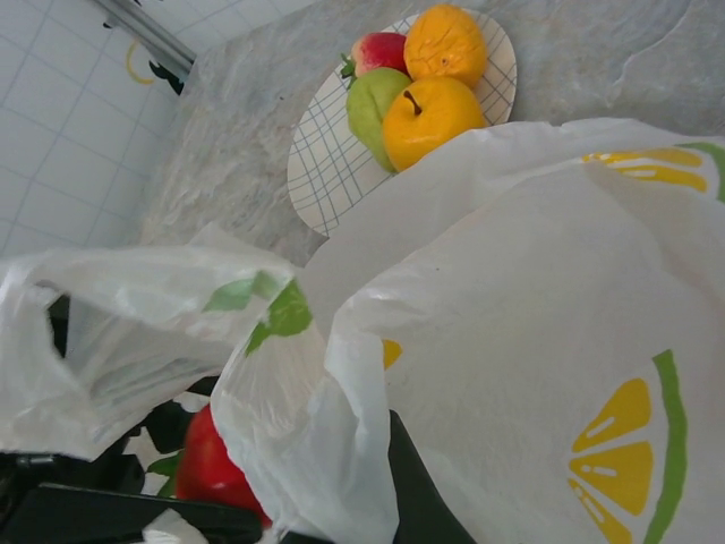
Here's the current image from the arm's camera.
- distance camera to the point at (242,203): 54.5cm
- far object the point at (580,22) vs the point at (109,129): The point at (109,129)
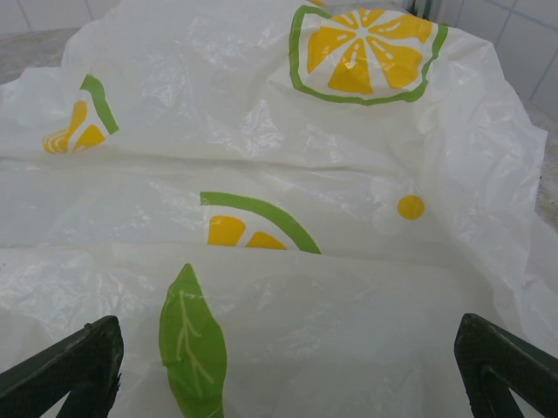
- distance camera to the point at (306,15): 13.0cm
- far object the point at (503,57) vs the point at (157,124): The point at (503,57)
